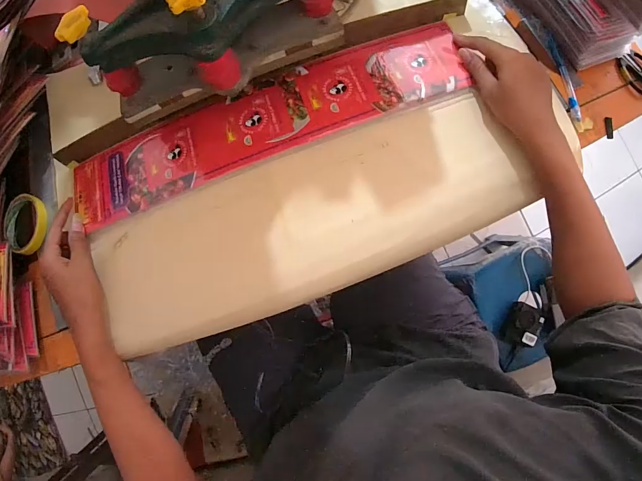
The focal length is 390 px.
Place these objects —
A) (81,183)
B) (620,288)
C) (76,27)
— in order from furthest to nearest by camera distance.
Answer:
1. (81,183)
2. (620,288)
3. (76,27)

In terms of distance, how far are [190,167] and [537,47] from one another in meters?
0.48

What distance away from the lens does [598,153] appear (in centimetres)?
120.0

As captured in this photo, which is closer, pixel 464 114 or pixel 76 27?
pixel 76 27

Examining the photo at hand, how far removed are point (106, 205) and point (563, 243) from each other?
1.817 ft

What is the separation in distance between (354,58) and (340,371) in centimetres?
41.4

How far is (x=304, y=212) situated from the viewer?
0.41 metres

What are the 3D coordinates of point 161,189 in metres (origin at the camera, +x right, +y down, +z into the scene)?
(-0.192, -0.056, 0.431)

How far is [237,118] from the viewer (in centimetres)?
43.4

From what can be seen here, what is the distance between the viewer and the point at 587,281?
353mm

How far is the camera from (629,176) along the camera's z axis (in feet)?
3.86

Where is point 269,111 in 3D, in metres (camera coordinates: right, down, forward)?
(-0.061, -0.150, 0.430)

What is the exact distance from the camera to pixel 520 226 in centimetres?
114.5

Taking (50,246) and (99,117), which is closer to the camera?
(50,246)

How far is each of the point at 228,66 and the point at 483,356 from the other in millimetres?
509

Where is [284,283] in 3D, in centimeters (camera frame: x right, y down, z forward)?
(-3.9, 4.6, 41.0)

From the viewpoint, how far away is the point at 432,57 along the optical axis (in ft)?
1.37

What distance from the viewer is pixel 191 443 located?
1.22m

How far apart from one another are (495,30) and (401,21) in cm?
13.3

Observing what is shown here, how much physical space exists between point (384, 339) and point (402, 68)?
0.36m

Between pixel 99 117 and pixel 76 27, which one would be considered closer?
pixel 76 27

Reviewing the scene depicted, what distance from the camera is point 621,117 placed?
15.54 inches

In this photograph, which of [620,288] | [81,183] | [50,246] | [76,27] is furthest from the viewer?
[81,183]
